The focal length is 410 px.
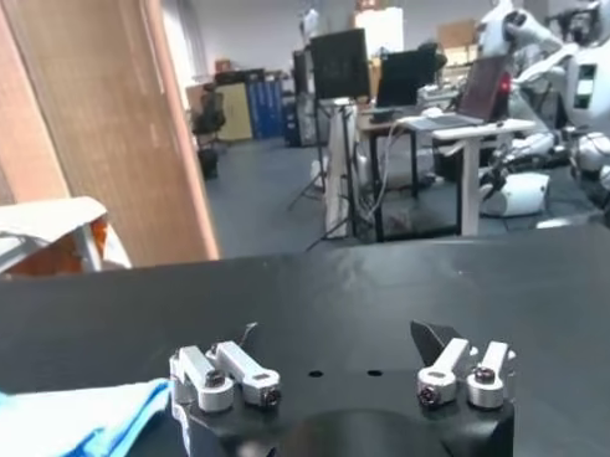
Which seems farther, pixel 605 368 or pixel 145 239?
pixel 145 239

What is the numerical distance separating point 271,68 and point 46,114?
500.4 centimetres

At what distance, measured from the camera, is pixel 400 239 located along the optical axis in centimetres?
269.3

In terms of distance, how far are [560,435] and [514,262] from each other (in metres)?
0.284

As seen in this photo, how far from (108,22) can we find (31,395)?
177.7cm

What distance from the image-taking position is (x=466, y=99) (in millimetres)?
1778

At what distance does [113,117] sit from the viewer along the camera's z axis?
6.129 feet

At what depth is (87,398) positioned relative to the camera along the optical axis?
403mm

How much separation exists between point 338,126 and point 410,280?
212.6cm

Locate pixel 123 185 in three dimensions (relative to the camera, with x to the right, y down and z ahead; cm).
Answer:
(-85.9, -20.3, 196.4)

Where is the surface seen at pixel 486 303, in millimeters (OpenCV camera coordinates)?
(209, 86, 461)

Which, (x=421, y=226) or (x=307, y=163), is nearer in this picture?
(x=421, y=226)

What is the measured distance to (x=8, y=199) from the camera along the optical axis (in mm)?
2162

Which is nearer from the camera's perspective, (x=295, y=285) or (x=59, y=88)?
(x=295, y=285)

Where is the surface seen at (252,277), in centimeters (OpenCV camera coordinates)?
(-7.6, 7.2, 60.4)

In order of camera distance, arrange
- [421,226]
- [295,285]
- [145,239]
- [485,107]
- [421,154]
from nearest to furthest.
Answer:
[295,285], [485,107], [145,239], [421,226], [421,154]

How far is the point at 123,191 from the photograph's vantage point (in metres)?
1.972

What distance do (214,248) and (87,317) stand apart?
1.262 metres

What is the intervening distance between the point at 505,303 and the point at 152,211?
1887 mm

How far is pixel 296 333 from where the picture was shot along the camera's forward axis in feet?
1.510

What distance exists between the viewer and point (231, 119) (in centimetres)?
646.7

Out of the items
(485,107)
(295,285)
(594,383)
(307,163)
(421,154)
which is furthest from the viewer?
(307,163)

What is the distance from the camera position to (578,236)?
1.914 ft
